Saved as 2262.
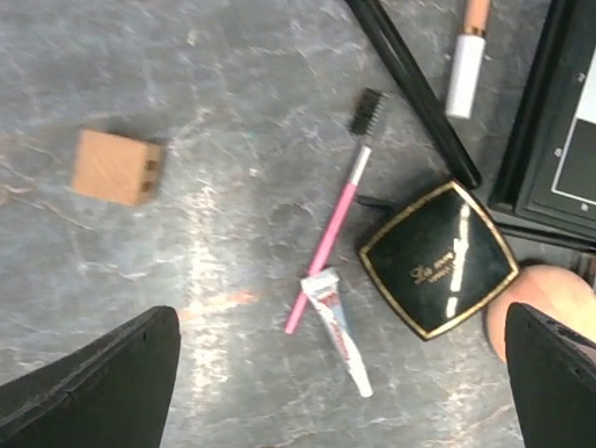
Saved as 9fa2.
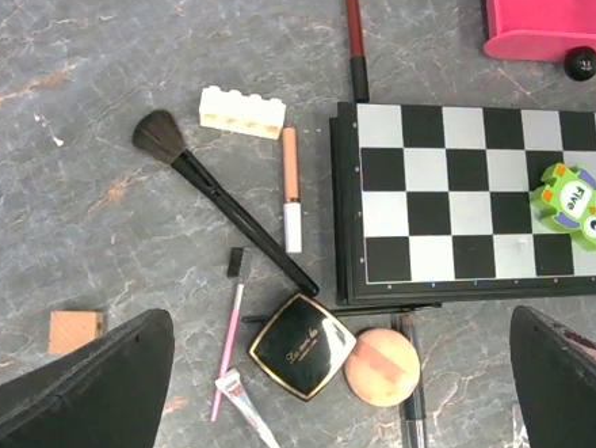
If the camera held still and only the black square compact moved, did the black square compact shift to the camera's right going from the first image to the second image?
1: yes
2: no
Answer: 2
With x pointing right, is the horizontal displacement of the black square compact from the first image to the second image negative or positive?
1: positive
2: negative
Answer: 2
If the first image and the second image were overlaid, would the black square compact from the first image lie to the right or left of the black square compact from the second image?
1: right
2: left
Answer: 1
